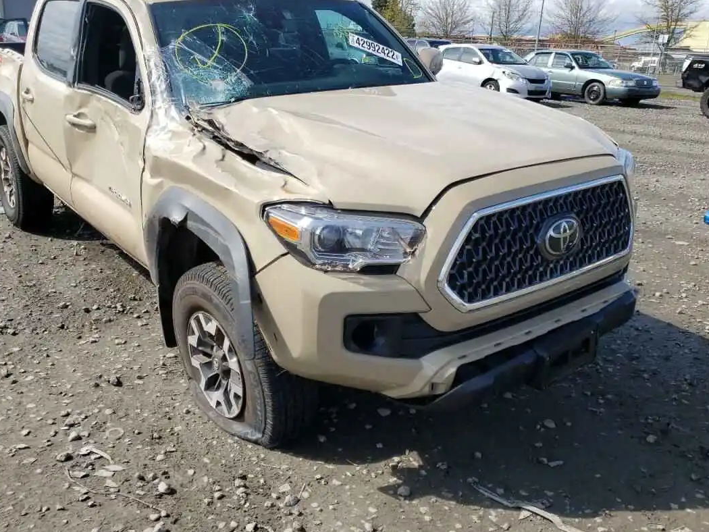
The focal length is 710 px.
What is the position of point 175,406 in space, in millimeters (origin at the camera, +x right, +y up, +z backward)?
(-898, -705, -3516)

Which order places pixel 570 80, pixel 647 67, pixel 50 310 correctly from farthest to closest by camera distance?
1. pixel 647 67
2. pixel 570 80
3. pixel 50 310

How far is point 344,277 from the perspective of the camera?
2.52 m

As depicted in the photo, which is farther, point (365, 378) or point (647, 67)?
point (647, 67)

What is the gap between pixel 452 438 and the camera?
10.9ft

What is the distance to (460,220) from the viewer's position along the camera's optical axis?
101 inches

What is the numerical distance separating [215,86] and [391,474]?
6.59 ft

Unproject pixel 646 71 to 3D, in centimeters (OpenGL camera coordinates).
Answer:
(1362, 908, -3363)

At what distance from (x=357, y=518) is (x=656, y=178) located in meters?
7.63

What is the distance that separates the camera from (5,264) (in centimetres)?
529

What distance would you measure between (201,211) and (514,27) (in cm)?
6280

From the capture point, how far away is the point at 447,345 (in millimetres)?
2685

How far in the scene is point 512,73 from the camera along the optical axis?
58.4 feet

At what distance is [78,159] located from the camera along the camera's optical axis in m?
4.25

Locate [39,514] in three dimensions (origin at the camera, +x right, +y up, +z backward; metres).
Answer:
(-1.23, -0.97, -2.72)

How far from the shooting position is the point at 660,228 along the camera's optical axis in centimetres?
678

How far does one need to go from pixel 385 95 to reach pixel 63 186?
227 centimetres

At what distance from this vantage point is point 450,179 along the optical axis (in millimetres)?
2624

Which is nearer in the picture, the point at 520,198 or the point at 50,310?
the point at 520,198

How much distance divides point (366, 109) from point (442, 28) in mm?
63416

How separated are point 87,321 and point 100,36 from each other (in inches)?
68.4

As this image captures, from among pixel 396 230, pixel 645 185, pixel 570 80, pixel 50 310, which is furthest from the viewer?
pixel 570 80
